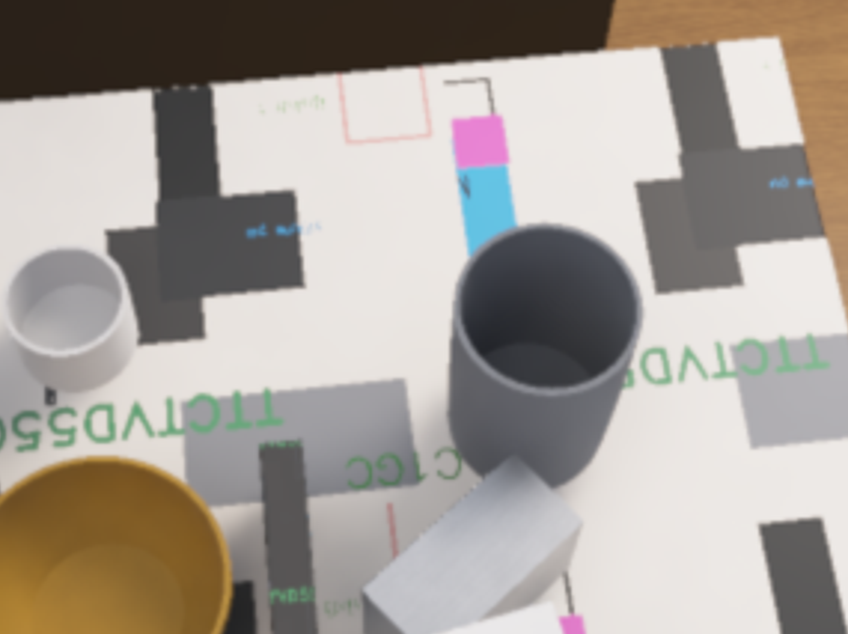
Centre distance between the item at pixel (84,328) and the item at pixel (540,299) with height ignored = 18.7 cm
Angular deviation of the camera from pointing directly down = 25 deg
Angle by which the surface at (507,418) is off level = 89 deg
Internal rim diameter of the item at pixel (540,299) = 6.4 cm
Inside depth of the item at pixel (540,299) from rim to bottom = 9.8 cm
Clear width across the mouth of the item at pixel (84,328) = 4.5 cm
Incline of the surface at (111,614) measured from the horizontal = 0 deg
